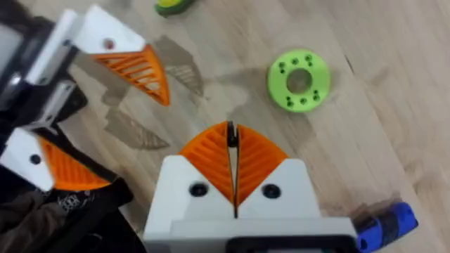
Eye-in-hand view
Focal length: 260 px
Input: Looking at this photo, what's the depth of the lime-green disc at x=299, y=79 (cm)? Roughly is fine.
Output: about 38 centimetres
Input: Does the lime-green disc at x=299, y=79 stretch wider than 20 centimetres?
Output: no
